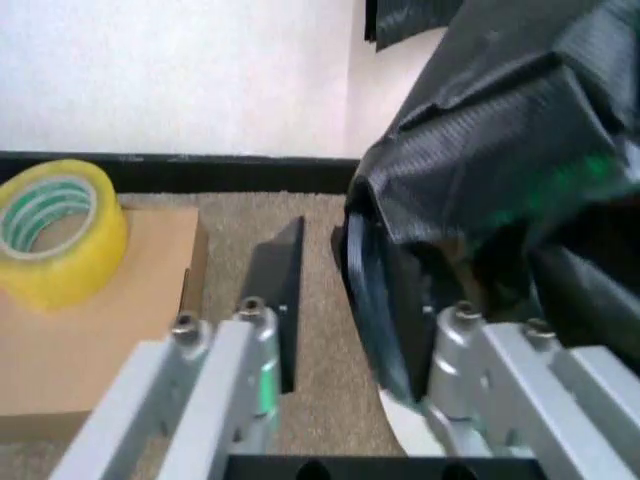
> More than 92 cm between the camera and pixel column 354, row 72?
No.
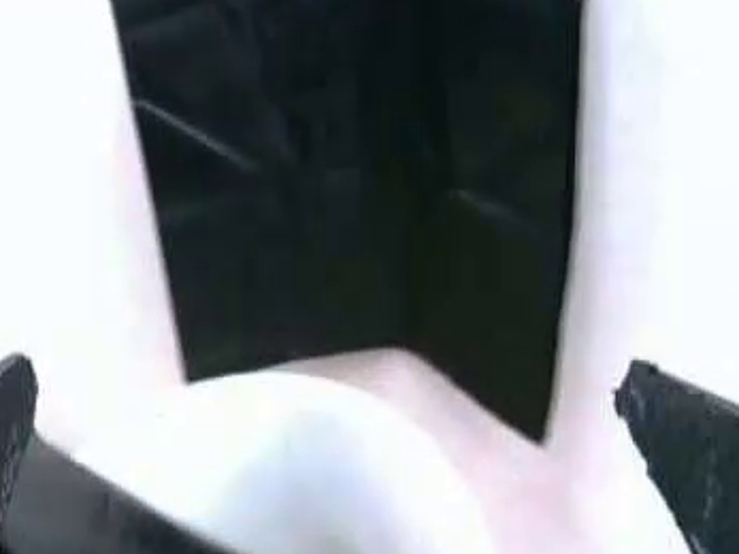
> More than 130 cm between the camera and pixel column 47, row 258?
No.
